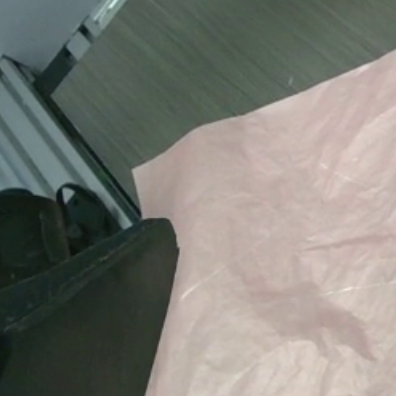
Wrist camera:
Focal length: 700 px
**Camera distance of the spot at pixel (52, 207)? Tell me briefly.**
From the lens, the spot at pixel (52, 207) is about 538 mm away.

**Camera distance of the spot at pixel (283, 148)? Tell me briefly.**
From the lens, the spot at pixel (283, 148) is about 541 mm away.

**Camera distance of the spot at pixel (159, 209)? Tell me briefly.**
From the lens, the spot at pixel (159, 209) is about 599 mm away.

**Camera distance of the spot at pixel (138, 36)? Tell me briefly.**
From the lens, the spot at pixel (138, 36) is about 680 mm away.

**Camera distance of the spot at pixel (345, 387)? Tell me briefly.**
From the lens, the spot at pixel (345, 387) is about 461 mm away.

**Camera distance of the spot at pixel (388, 114)? Tell me briefly.**
From the lens, the spot at pixel (388, 114) is about 491 mm away.

